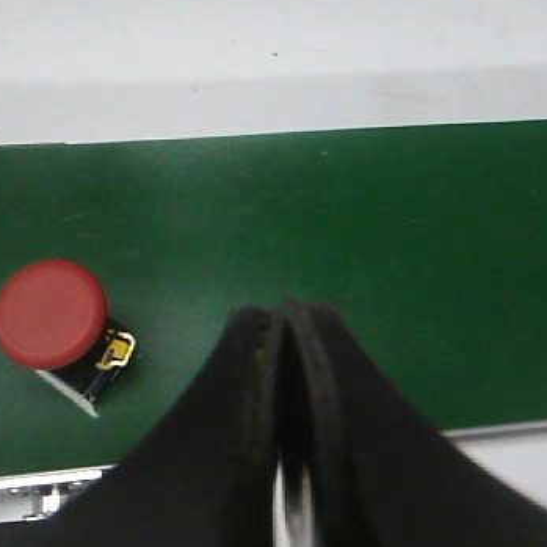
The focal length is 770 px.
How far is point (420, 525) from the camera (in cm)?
6.4
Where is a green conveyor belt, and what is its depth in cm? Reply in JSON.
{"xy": [502, 260], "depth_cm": 36.5}
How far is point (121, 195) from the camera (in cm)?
36.0
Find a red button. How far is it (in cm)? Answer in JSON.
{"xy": [49, 312], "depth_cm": 28.8}
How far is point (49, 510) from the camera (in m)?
0.337
